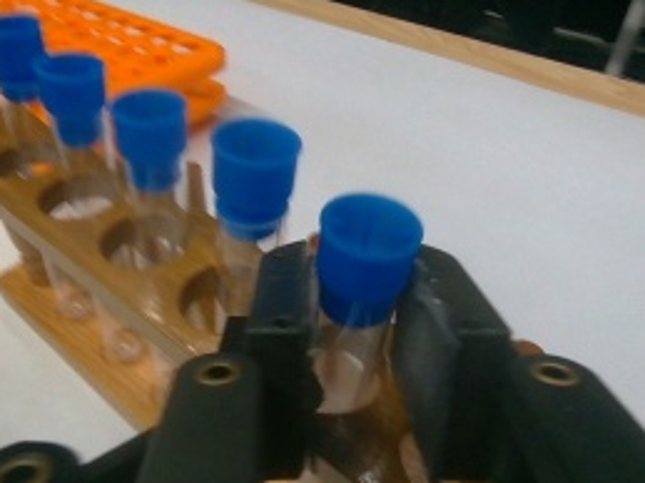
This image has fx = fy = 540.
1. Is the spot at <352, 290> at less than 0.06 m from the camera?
No.
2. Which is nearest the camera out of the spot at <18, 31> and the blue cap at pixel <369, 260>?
The blue cap at pixel <369, 260>.
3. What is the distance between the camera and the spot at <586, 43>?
2.025 m.
